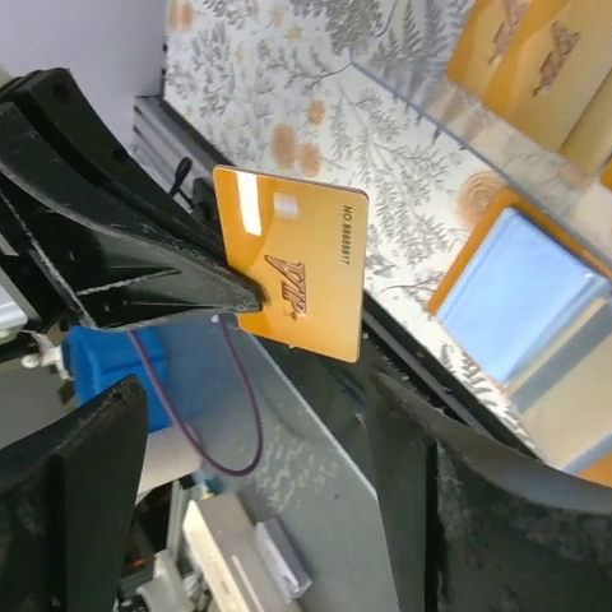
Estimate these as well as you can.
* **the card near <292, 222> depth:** 0.186 meters
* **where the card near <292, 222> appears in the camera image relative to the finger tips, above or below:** above
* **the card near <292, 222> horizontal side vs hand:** right
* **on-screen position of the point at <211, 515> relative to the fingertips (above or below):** below
